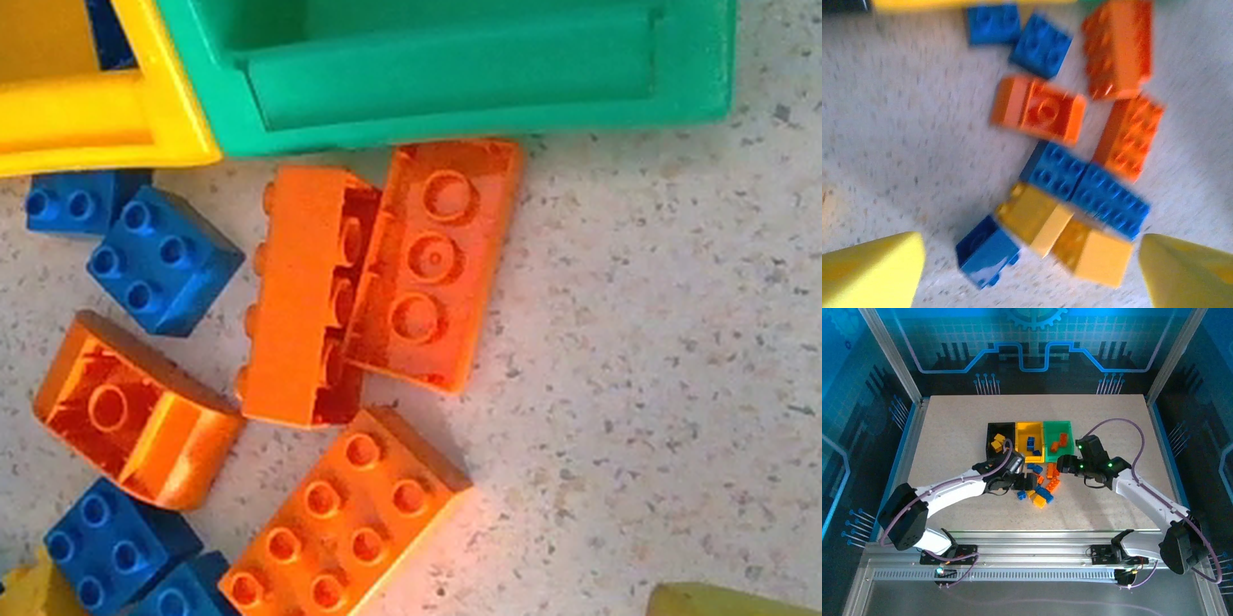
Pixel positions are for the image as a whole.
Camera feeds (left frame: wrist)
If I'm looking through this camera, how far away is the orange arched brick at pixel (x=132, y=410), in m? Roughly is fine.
Approximately 0.25 m.
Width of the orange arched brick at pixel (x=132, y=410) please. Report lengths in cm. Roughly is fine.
Probably around 4 cm.
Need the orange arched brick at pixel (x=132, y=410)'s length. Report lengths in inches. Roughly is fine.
My estimate is 2 in.
